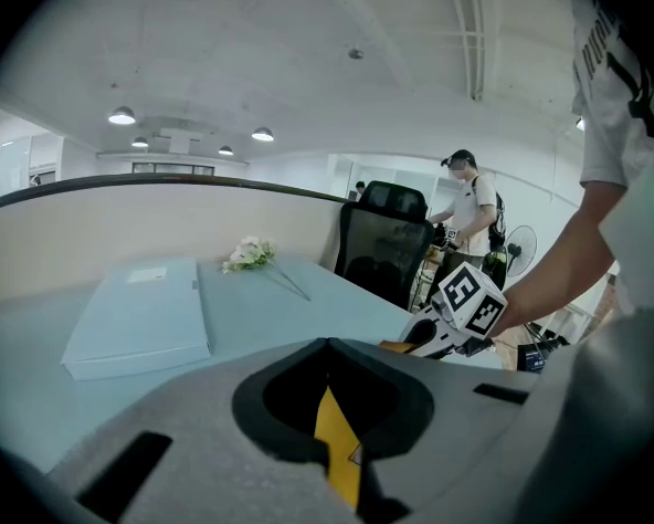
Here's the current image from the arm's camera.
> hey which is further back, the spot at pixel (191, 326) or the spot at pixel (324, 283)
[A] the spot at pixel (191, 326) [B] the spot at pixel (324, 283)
[B]
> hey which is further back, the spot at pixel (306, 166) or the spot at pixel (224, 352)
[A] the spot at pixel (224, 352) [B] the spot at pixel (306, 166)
[B]
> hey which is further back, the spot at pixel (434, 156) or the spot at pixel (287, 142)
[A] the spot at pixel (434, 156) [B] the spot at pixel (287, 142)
[B]
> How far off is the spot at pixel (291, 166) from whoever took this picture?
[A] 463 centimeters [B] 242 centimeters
[A]
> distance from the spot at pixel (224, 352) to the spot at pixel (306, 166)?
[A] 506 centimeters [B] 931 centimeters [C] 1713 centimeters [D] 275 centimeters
[A]
